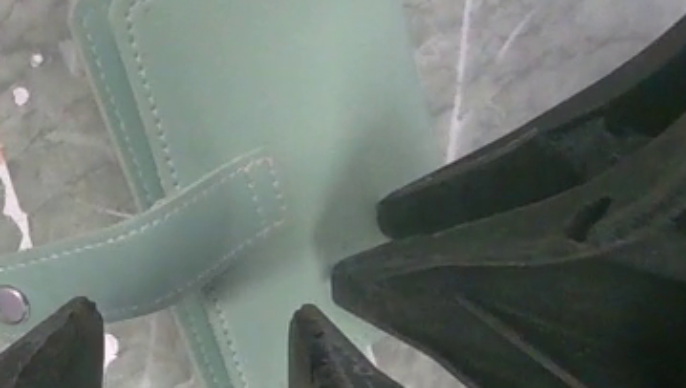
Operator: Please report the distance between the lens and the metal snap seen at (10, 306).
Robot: 17.6 cm from the camera.
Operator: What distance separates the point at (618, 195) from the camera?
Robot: About 13.1 cm.
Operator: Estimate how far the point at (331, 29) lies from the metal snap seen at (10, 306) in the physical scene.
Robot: About 9.8 cm, straight-line.
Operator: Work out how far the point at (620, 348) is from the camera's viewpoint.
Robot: The point at (620, 348) sits about 14.9 cm away.
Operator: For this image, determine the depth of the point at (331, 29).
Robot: Its depth is about 19.9 cm.
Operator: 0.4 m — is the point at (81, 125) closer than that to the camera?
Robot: yes
